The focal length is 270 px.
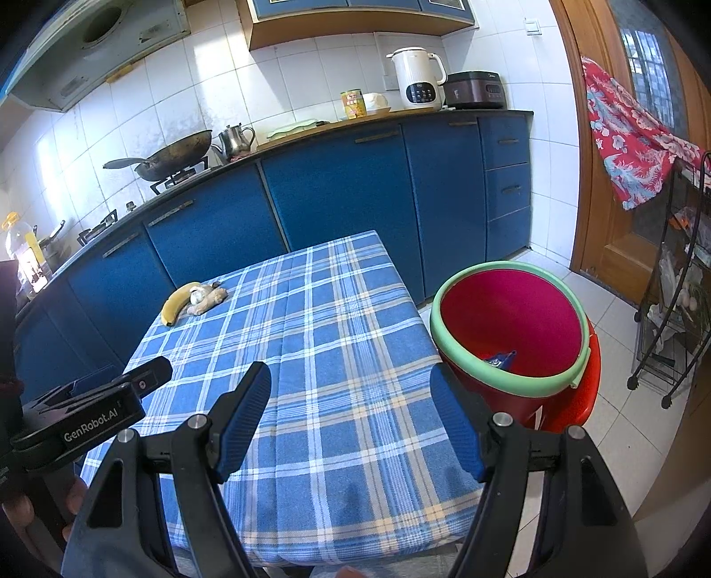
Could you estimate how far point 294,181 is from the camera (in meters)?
0.726

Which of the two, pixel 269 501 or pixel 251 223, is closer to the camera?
pixel 269 501

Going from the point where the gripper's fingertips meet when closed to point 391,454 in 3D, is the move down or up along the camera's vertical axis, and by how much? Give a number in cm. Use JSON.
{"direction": "down", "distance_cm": 10.1}

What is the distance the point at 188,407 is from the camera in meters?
0.290

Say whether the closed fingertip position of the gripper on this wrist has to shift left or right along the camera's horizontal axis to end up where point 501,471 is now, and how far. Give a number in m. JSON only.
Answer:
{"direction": "right", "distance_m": 0.038}

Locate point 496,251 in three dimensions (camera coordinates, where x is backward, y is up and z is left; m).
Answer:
(-1.212, 0.214, -0.708)

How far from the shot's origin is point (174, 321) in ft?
1.587

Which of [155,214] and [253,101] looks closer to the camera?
[155,214]

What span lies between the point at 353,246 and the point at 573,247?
121.4cm

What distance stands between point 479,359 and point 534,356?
0.823ft

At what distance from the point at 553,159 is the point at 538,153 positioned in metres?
0.091

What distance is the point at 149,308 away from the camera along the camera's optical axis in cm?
69.7

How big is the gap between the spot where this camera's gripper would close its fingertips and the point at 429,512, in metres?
0.144

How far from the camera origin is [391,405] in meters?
0.247

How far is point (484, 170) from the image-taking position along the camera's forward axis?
0.965 meters

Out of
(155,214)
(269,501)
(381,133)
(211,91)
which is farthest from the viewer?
(211,91)

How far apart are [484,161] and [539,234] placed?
0.598 meters

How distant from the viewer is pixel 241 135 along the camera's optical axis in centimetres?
91.3

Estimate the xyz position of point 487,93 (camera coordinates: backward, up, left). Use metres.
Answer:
(-0.908, 0.943, -0.630)

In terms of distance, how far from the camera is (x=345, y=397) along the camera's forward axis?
0.878 ft

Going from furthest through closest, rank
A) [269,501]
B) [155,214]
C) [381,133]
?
1. [381,133]
2. [155,214]
3. [269,501]

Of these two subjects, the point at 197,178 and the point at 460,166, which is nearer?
the point at 197,178

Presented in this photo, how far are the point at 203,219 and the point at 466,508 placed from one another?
0.820 metres

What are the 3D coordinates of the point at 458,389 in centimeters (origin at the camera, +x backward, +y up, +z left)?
(-9.3, -3.6, -4.0)

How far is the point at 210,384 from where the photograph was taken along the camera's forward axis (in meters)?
0.320

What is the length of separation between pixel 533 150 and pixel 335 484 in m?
1.508

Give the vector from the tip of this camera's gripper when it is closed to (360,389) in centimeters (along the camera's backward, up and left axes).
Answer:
(-14.2, -6.2, -0.6)
